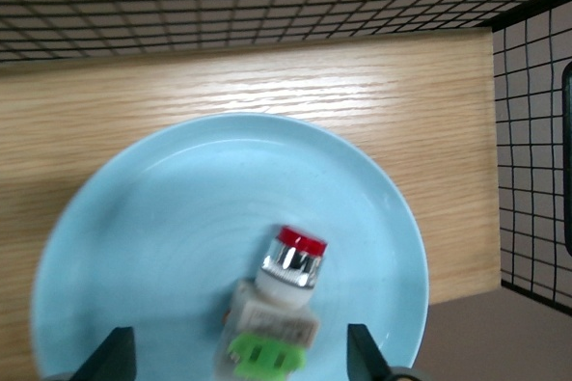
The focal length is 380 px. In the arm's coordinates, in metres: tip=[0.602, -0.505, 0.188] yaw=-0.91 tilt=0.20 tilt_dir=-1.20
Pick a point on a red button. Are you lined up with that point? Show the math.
Red button: pixel (275, 317)
Going straight down, the gripper lands at: (239, 321)
Gap right in the image ≈ 0.018 m
Gap up in the image ≈ 0.000 m
Image right, in the arm's axes = (cos(yaw), sin(yaw)) = (cos(-0.91), sin(-0.91)) = (0.614, -0.790)
Image up, in the arm's axes = (-sin(yaw), cos(yaw)) = (0.790, 0.614)
Move = gap right * image right + gap up * image up = 0.018 * (0.614, -0.790) + 0.000 * (0.790, 0.614) = (0.011, -0.014) m
Goal = tip + move = (0.602, -0.505) + (0.011, -0.014) = (0.613, -0.519) m
Distance to move = sqrt(0.011^2 + (-0.014)^2) = 0.018 m
Lined up (within 0.02 m)? 0.018 < 0.02, so yes
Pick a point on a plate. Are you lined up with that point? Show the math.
Plate: pixel (148, 248)
Going straight down, the gripper lands at: (239, 321)
Gap right in the image ≈ -0.042 m
Gap up in the image ≈ 0.034 m
Image right, in the arm's axes = (cos(yaw), sin(yaw)) = (cos(-0.91), sin(-0.91)) = (0.614, -0.790)
Image up, in the arm's axes = (-sin(yaw), cos(yaw)) = (0.790, 0.614)
Move = gap right * image right + gap up * image up = -0.042 * (0.614, -0.790) + 0.034 * (0.790, 0.614) = (0.001, 0.054) m
Goal = tip + move = (0.602, -0.505) + (0.001, 0.054) = (0.603, -0.451) m
Distance to move = sqrt(0.001^2 + 0.054^2) = 0.054 m
Lined up (within 0.02 m)? 0.054 >= 0.02, so no
